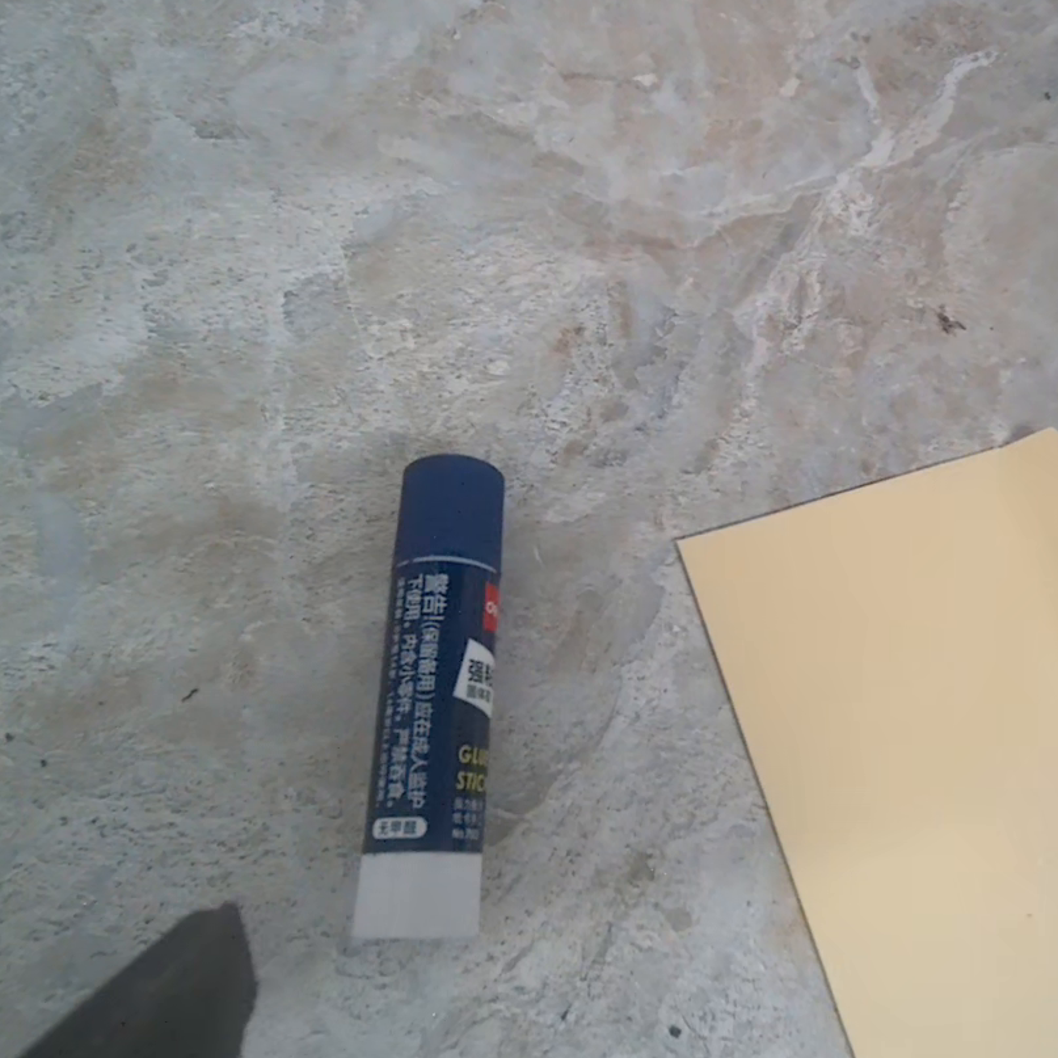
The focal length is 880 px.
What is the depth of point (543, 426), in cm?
24.6
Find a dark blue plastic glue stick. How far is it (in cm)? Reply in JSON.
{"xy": [418, 888], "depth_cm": 17.3}
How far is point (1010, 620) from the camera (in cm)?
25.1
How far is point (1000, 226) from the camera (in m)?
0.32
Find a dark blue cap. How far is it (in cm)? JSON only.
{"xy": [454, 489], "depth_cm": 20.7}
